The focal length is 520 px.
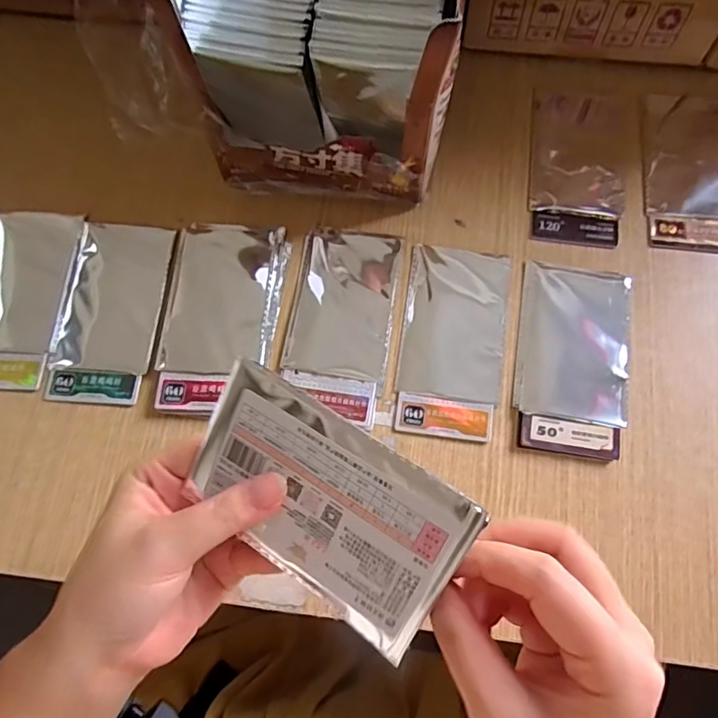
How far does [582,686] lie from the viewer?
0.159m

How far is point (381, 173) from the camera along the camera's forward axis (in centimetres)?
38.9

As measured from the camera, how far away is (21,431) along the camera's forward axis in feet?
1.195

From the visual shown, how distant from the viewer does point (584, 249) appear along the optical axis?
39.7 centimetres

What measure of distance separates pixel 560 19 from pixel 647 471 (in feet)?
1.176

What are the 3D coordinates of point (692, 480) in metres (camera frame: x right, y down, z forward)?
(0.222, 0.081, 0.328)

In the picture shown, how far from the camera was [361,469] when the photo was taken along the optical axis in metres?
0.196

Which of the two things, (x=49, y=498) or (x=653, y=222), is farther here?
(x=653, y=222)

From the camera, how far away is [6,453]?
361 mm

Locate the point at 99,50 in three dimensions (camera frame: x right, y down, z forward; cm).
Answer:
(-20.0, -23.5, 43.2)

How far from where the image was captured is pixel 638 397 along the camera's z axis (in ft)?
1.155

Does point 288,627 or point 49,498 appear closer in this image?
point 49,498

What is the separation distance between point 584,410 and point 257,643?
37.8 centimetres

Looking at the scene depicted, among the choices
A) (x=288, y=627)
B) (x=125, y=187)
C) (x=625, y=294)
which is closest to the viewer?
(x=625, y=294)

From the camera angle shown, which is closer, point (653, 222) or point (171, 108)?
point (653, 222)

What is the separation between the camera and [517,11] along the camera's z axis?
432 millimetres

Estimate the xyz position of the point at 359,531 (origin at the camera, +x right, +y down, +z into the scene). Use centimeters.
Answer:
(0.1, 6.8, 19.6)

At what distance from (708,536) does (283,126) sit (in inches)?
16.32

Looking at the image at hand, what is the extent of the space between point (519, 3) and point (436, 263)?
21.7cm

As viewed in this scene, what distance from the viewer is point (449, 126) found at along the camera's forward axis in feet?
1.477

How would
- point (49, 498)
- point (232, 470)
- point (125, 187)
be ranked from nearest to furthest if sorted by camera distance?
point (232, 470) < point (49, 498) < point (125, 187)

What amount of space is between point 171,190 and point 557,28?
1.108 feet

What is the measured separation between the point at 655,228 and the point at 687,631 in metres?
0.287
